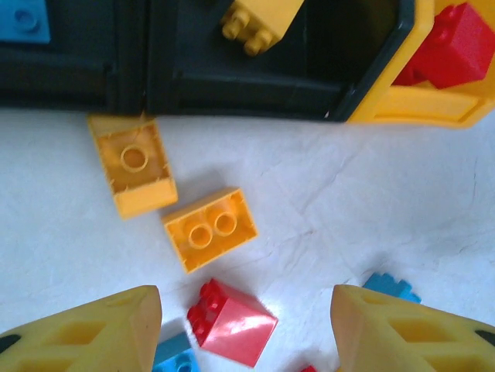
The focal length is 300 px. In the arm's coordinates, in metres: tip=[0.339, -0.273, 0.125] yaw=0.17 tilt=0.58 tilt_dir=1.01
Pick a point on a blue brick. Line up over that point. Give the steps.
Blue brick: at (23, 18)
Where the gripper would land: (183, 245)
Gap right in the image ~ -0.072 m
Gap up in the image ~ 0.109 m
Image right, in the arm's axes = (cos(yaw), sin(yaw)) = (cos(0.17), sin(0.17)) = (0.986, 0.169)
Image up, in the arm's axes = (-sin(yaw), cos(yaw)) = (-0.169, 0.986)
Move = gap right * image right + gap up * image up = -0.072 * (0.986, 0.169) + 0.109 * (-0.169, 0.986) = (-0.089, 0.095) m
Goal = tip + move = (0.339, -0.273) + (-0.089, 0.095) = (0.250, -0.178) m
Length of the move = sqrt((-0.089)**2 + 0.095**2) = 0.130 m
Lined up before moving (within 0.02 m)? 0.130 >= 0.02, so no
